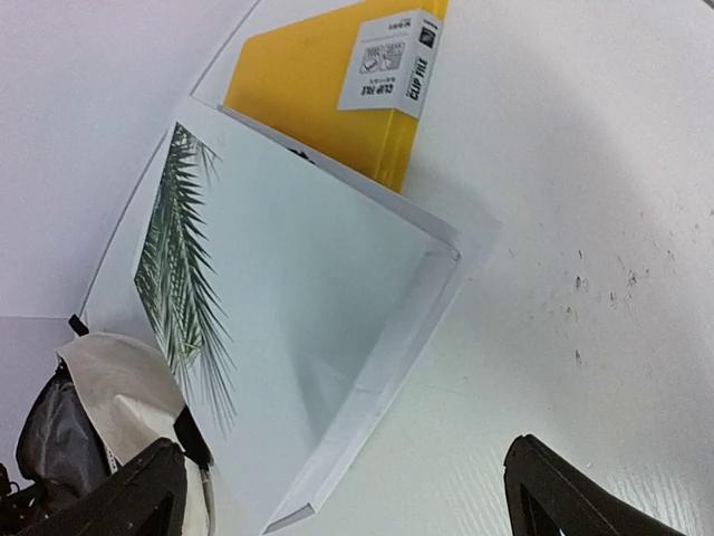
| farthest of the surface at column 74, row 209 and the surface at column 466, row 158 | the surface at column 74, row 209 |
| the surface at column 521, row 132 z-depth | 17.4 centimeters |
| the surface at column 146, row 51 vs the surface at column 386, row 111 closest | the surface at column 386, row 111 |
| the surface at column 552, row 94 camera range | 16.2 centimeters |
| the surface at column 404, row 439 distance to camera | 20.5 centimeters |
| d(the surface at column 521, row 132, the surface at column 74, row 209) | 67.0 centimeters |
| distance from the surface at column 404, row 439 to the surface at column 552, row 94 | 20.4 centimeters |
